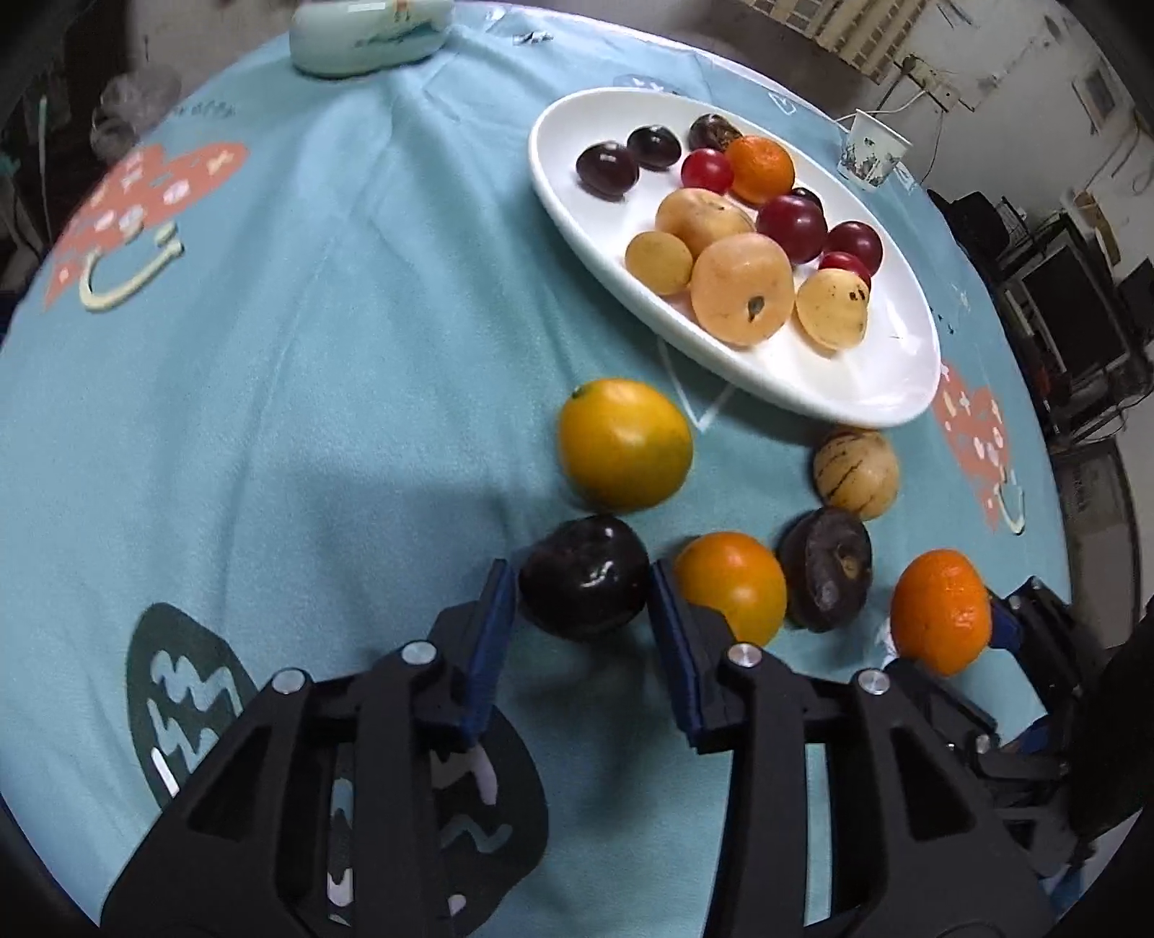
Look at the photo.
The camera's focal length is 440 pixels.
> If I'm looking through this camera, how far away is the yellow-orange citrus seen at [623, 443] in inches?
It's roughly 4.7 in from the lens.
> If I'm looking through this camera, how far away is the dark brown fruit seen at [826, 570] in inches?
It's roughly 5.2 in from the lens.
> If I'm looking through this camera, how far away is the dark plum seen at [583, 576] in inches?
It's roughly 4.2 in from the lens.
> If I'm looking through this camera, how far away is the white oval plate seen at [858, 390] in inches?
It's roughly 7.3 in from the lens.
> If I'm looking through this camera, how far away is the paper cup seen at [869, 148] in inches?
It's roughly 11.8 in from the lens.
> If I'm looking through this camera, how far away is the striped pale melon seen at [854, 472] in inches?
It's roughly 5.8 in from the lens.
